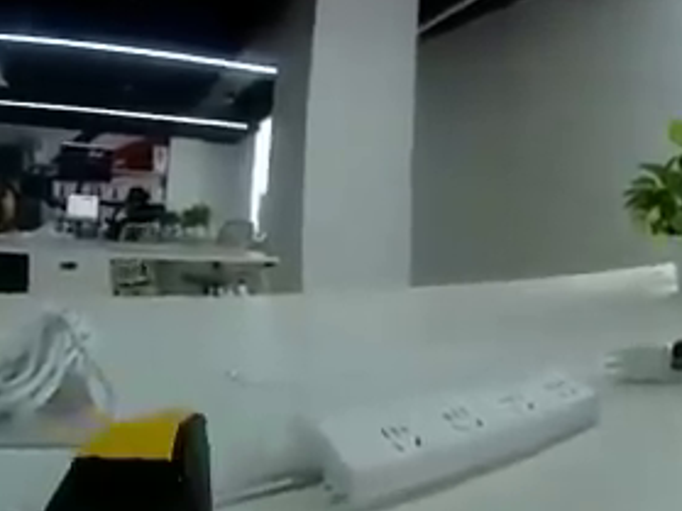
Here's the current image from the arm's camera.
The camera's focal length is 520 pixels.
Who's closer to the camera, point (663, 72) or the long white rectangular power strip at (458, 433)? The long white rectangular power strip at (458, 433)
From this vantage point, how far off is point (543, 399), in m? No need to be exact. 0.3 meters
How far back from the lens is point (443, 101), in m? No need to be exact. 3.7 meters
